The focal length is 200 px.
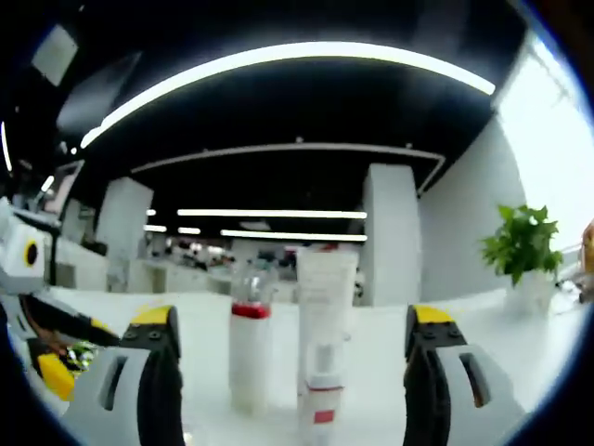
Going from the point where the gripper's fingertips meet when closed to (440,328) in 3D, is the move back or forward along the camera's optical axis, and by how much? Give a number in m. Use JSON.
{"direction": "back", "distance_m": 0.066}

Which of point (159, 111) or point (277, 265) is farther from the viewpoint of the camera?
point (277, 265)

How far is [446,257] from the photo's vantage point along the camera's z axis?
2.435 meters

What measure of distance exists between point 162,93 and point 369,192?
10.405ft

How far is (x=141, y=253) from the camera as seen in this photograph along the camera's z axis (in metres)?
3.075

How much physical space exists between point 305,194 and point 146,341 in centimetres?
421.3

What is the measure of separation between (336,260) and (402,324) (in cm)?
52.9

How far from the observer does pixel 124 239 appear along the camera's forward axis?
3069mm

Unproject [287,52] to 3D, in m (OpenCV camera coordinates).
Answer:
(-0.058, -1.407, 1.182)

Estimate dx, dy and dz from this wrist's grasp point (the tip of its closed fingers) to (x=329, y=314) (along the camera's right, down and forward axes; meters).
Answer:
(0.022, 0.029, 0.038)

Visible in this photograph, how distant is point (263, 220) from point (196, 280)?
300.7 centimetres

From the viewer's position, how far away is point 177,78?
1333mm

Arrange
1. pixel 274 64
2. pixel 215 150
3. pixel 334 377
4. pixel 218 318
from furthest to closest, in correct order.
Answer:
pixel 215 150
pixel 274 64
pixel 218 318
pixel 334 377

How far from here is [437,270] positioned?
2671 mm

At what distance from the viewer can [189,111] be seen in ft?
7.448

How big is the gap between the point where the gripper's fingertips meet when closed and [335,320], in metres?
0.057

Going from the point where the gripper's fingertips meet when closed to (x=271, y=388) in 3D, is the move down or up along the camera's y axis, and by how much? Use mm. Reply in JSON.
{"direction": "down", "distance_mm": 169}

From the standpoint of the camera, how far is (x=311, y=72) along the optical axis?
1639 mm

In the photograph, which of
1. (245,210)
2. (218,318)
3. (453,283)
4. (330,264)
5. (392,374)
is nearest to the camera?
(330,264)

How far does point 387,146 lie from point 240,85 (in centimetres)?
210.4

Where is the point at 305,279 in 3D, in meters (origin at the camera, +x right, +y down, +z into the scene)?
(0.011, 0.053, 0.180)

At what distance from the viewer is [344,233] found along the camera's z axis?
5.067 m

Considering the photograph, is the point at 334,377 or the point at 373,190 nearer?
the point at 334,377

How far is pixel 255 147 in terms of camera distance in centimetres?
276.3

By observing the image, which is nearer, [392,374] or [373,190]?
[392,374]

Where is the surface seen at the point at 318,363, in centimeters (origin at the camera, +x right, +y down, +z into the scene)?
(1.7, 10.0, 11.2)

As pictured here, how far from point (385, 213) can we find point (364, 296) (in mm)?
1284
